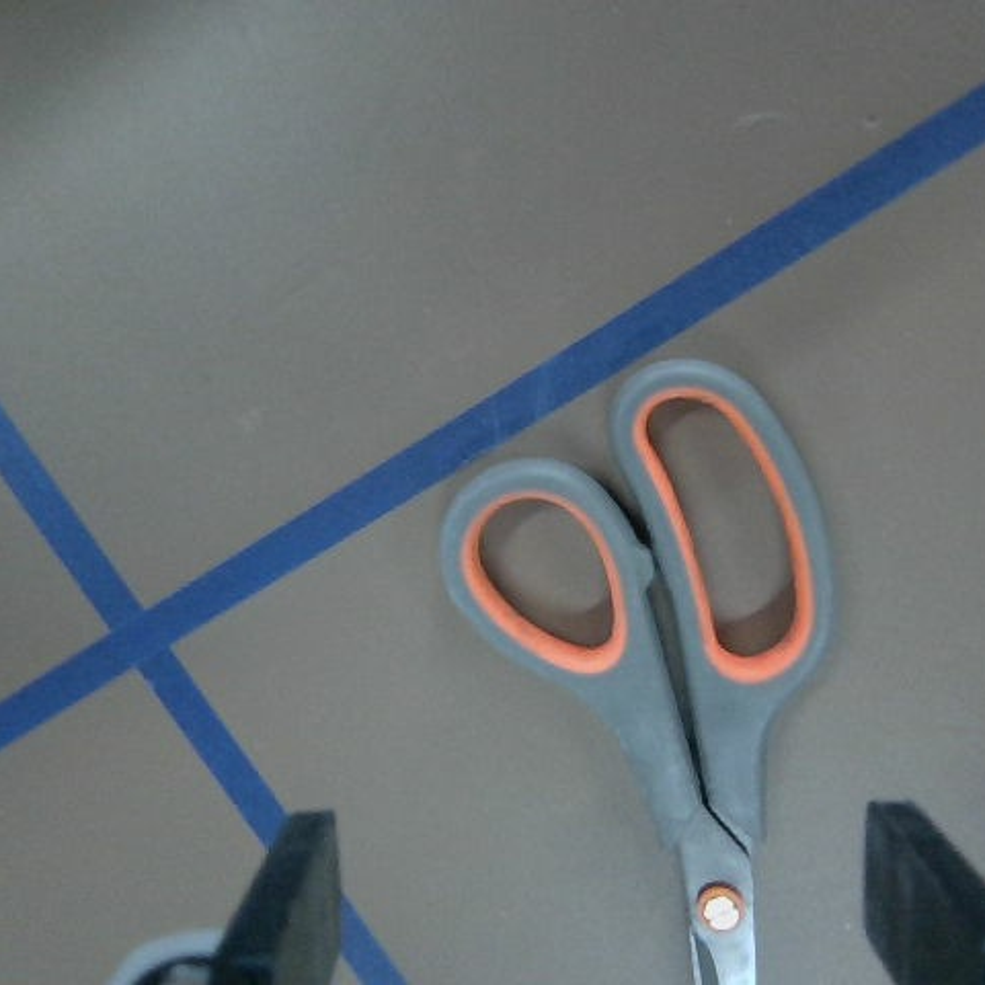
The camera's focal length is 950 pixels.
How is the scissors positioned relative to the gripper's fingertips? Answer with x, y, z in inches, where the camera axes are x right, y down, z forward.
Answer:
1.2, 0.6, 2.3
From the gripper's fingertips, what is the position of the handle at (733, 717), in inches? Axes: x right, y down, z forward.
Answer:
1.3, -0.3, 2.0
